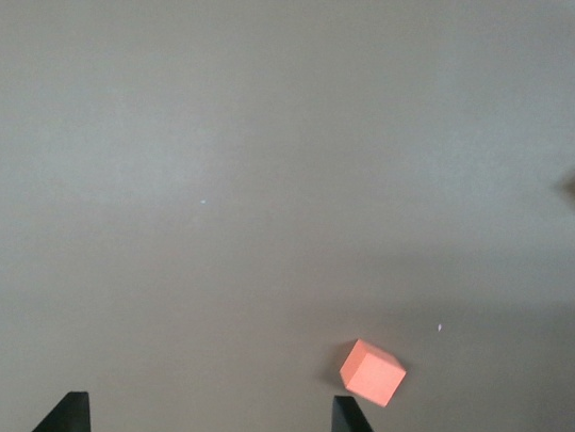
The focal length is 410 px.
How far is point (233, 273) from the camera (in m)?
0.63
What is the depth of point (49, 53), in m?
0.60
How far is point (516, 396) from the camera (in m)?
0.63
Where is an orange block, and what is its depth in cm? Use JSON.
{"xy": [373, 373], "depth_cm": 58.4}
